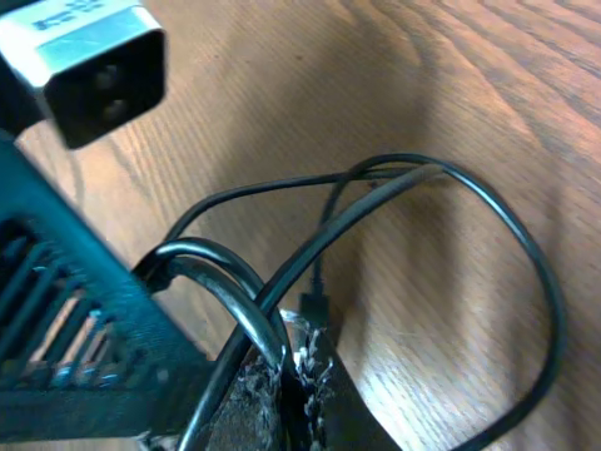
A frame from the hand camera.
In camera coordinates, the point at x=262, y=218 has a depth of 23.8 cm.
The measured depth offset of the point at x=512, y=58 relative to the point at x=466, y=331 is 3.4 cm.
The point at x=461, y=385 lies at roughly 16.4 cm from the camera.
